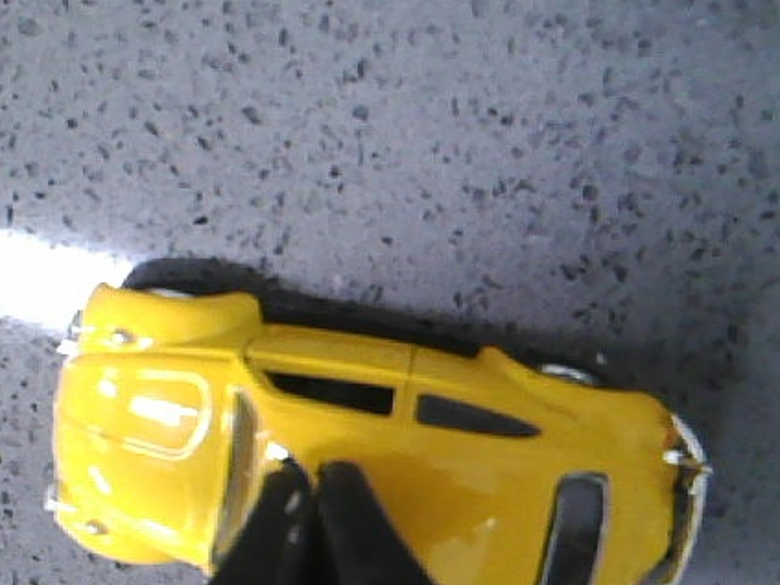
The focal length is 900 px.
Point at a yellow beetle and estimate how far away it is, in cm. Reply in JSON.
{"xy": [544, 491], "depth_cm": 12.9}
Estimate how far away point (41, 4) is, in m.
0.157
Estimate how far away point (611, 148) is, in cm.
14.9
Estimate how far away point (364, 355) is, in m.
0.137
